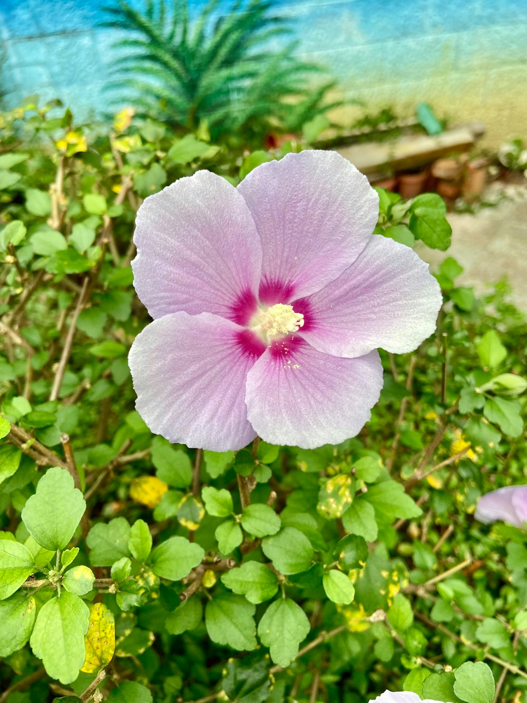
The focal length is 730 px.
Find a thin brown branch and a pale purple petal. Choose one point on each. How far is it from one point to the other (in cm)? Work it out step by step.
Thin brown branch: pixel (69, 342), depth: about 34.9 cm
Pale purple petal: pixel (308, 220), depth: about 24.4 cm
Gap across the image: about 11.5 cm
Depth gap = 34.9 - 24.4 = 10.5 cm
Total distance = sqrt(gap across the image^2 + depth gap^2) = sqrt(11.5^2 + 10.5^2) = 15.6 cm
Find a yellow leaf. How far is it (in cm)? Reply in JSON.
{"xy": [99, 638], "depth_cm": 23.3}
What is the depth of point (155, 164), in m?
0.322
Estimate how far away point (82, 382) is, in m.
0.368
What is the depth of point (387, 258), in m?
0.242
